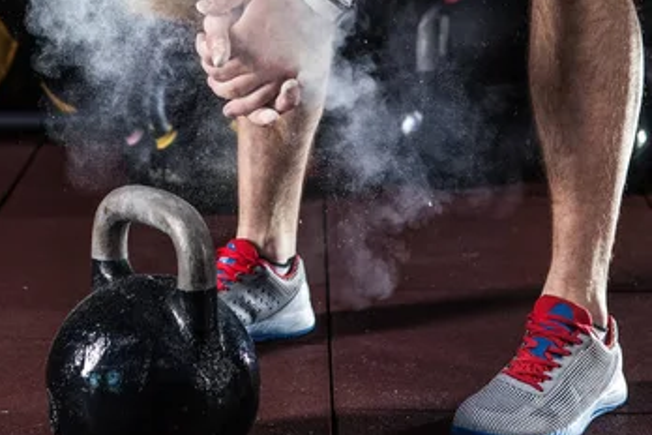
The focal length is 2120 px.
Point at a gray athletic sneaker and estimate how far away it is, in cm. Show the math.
Position in the image: (265, 293)
Edge pixels: (218, 250), (308, 332)
Apparent span = sqrt((308 - 218)**2 + (332 - 250)**2) = 122 px
True span ~ 16.3 cm
Distance from the camera = focal length * true span / apparent span = 2120 * 16.3 / 122 = 283.2 cm
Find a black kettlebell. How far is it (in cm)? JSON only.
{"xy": [152, 359], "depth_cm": 226.7}
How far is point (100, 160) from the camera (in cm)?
385.0
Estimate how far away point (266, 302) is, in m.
2.816
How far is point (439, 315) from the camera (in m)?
2.943
